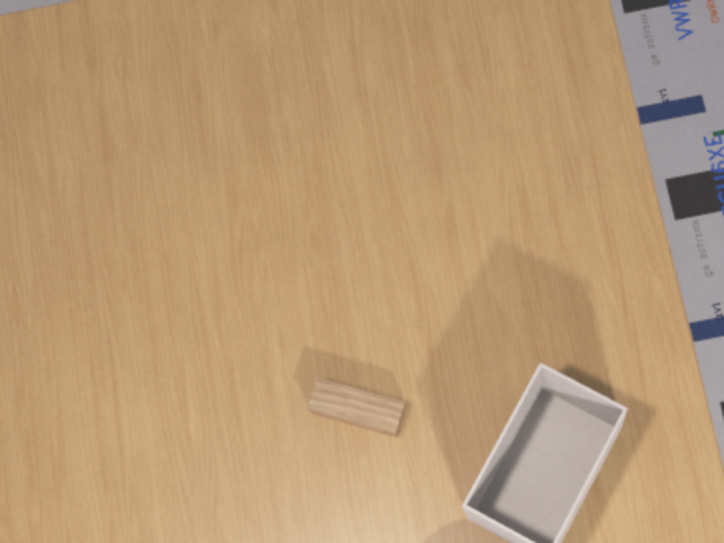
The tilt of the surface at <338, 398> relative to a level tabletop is 0°.
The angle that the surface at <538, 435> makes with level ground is 0°.
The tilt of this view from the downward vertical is 18°.
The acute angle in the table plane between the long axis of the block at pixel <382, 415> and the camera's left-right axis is 17°.
